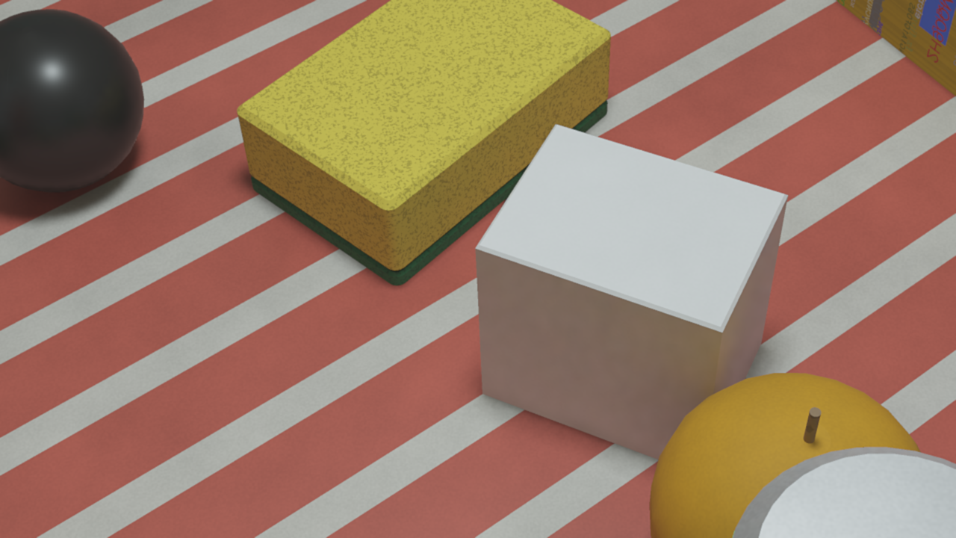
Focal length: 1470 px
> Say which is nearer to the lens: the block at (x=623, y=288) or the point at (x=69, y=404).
The block at (x=623, y=288).
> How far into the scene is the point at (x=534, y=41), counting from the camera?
45.8 cm.
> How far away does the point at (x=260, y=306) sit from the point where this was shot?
43.7 cm.
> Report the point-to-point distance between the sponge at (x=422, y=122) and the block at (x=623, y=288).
10.7 cm.
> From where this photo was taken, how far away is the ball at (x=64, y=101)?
43.2 cm.
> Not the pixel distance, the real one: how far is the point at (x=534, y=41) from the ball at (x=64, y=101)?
14.3 cm.
